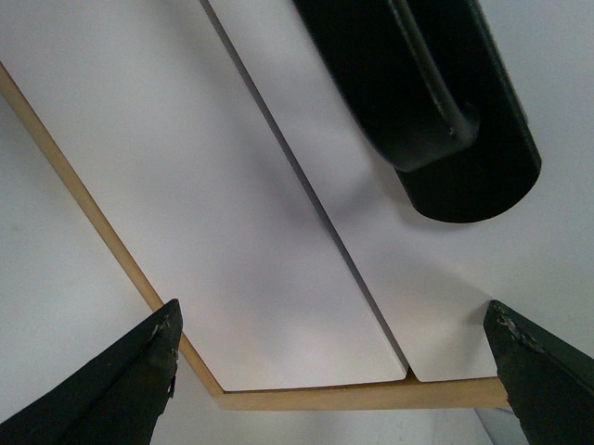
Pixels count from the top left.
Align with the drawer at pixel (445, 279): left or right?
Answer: Should be right.
